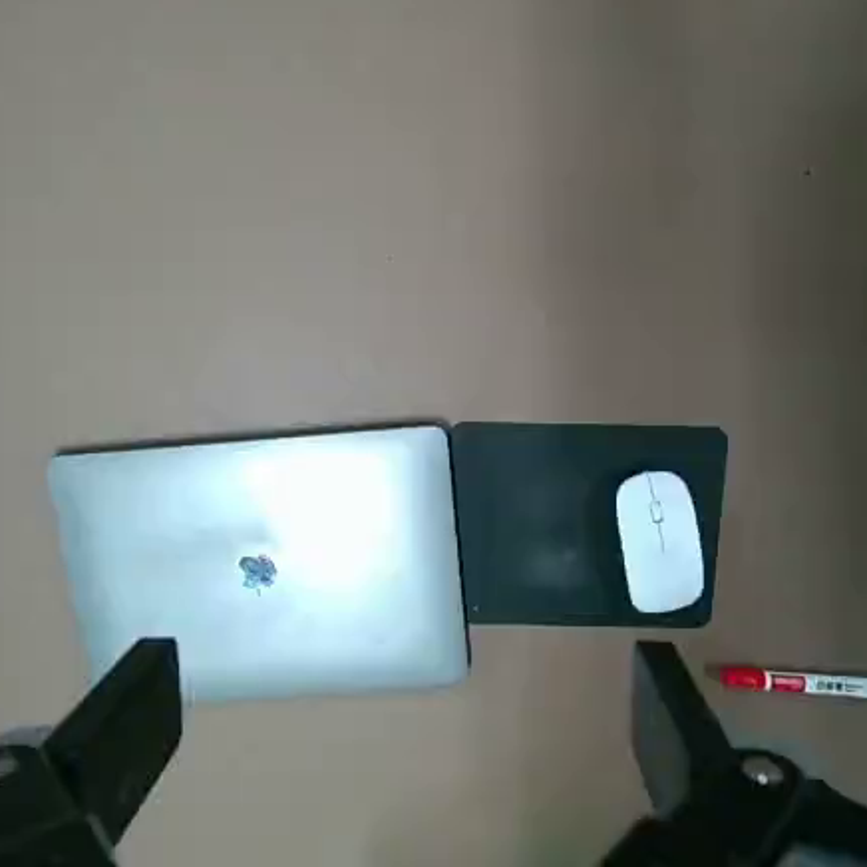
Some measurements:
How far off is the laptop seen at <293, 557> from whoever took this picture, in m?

Looks like 0.596 m.

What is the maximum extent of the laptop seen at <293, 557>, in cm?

Looks like 30.4 cm.

